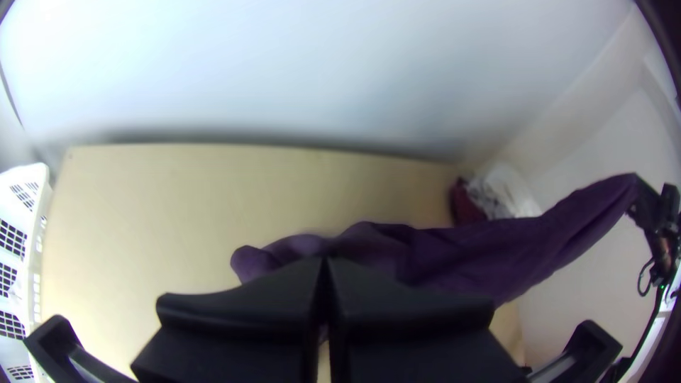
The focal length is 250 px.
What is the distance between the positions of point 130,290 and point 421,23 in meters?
0.717

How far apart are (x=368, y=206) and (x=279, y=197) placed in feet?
0.626

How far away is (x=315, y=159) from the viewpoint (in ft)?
1.749

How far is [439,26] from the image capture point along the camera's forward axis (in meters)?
0.380

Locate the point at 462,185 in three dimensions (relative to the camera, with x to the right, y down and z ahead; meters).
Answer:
(0.428, -0.033, 0.665)

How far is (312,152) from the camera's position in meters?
0.540

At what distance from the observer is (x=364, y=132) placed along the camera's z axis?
2.239 ft

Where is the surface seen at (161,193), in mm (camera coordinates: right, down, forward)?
(-292, -4, 373)

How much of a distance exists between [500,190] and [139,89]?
3.050 ft

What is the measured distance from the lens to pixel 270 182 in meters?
0.466

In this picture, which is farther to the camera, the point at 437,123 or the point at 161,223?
the point at 437,123

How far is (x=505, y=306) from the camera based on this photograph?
0.531 m

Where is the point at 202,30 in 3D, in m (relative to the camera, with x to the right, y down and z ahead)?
(-0.221, -0.303, 0.332)

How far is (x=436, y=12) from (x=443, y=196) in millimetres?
481

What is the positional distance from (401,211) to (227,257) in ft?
1.268

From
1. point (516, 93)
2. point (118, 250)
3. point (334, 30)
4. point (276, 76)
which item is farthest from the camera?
point (516, 93)

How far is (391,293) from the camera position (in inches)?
2.17

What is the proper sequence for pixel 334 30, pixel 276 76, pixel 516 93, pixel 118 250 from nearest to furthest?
pixel 118 250 < pixel 334 30 < pixel 276 76 < pixel 516 93

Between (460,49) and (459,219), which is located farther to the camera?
(459,219)

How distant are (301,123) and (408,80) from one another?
0.293 meters

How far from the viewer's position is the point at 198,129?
55.0 cm

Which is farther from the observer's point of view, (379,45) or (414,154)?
(414,154)

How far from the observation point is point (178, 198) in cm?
38.3
